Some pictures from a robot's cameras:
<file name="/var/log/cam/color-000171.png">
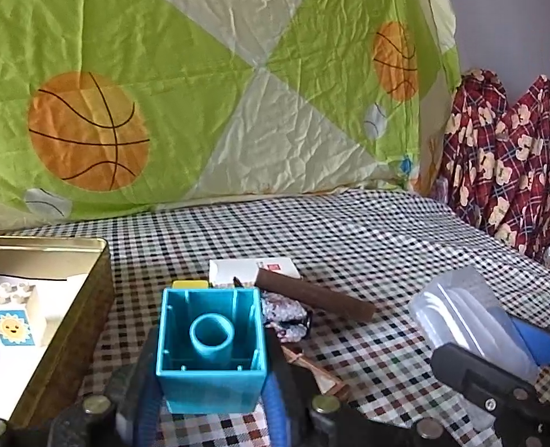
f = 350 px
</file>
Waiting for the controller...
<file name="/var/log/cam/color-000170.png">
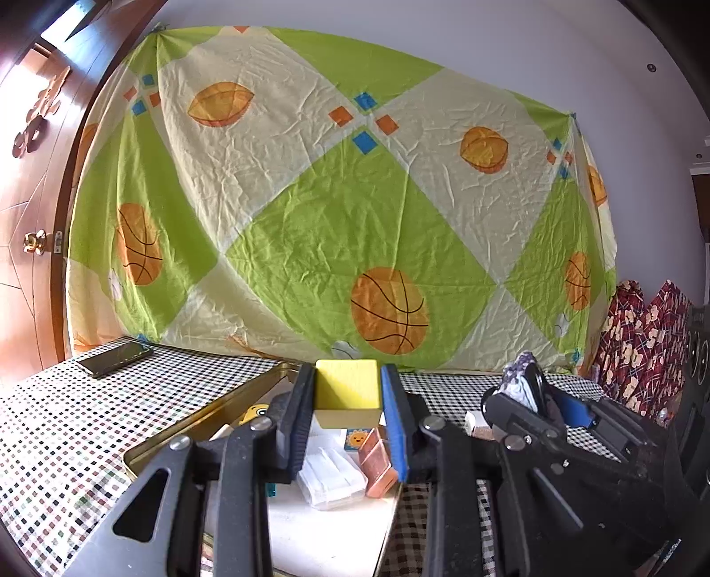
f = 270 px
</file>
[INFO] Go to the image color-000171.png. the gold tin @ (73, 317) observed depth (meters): 0.185
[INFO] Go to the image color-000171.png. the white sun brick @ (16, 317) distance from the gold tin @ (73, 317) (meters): 0.052
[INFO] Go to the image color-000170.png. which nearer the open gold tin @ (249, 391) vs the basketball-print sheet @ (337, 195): open gold tin
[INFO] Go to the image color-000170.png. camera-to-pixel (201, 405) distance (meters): 0.311
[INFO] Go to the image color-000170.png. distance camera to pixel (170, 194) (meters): 0.417
